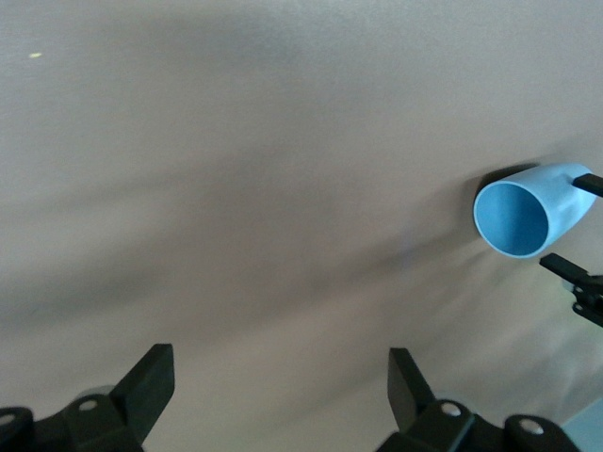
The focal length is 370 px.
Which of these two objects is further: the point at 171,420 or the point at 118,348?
the point at 171,420

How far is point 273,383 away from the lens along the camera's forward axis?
35.5 centimetres

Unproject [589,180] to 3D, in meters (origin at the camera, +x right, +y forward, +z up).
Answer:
(0.265, 0.336, 0.046)

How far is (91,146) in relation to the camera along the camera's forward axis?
211mm

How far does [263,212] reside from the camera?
0.906 ft

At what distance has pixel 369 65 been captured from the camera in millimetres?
265

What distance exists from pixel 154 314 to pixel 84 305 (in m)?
0.047

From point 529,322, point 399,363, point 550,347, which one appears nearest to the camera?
point 399,363

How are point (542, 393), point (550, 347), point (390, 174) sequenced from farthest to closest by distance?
point (542, 393)
point (550, 347)
point (390, 174)

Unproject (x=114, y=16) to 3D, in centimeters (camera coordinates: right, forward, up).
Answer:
(-10.1, 19.1, 11.3)

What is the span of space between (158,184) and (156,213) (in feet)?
0.066

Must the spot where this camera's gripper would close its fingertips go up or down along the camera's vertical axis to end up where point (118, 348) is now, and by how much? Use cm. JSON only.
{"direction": "down", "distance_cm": 2.6}

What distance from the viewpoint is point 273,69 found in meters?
0.237

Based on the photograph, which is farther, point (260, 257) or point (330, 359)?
point (330, 359)

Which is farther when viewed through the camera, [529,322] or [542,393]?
[542,393]

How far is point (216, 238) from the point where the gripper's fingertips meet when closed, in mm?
130

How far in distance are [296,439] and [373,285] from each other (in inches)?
7.93

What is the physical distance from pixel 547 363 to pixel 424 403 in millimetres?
666

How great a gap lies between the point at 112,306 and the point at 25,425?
0.558 feet

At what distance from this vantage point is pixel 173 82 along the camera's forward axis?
0.709ft

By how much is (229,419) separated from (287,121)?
282mm

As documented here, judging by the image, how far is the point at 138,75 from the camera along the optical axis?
207 mm

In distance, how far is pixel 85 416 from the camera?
3.88 inches

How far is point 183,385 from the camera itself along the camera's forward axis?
309 millimetres

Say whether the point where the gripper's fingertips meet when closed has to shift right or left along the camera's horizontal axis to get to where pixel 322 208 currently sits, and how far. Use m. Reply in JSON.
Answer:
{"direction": "right", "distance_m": 0.025}

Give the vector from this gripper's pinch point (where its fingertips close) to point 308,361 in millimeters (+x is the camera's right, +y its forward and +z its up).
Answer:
(14, 199, -69)

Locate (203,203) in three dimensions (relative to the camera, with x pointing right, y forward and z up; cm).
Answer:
(-7.0, 25.4, 1.8)
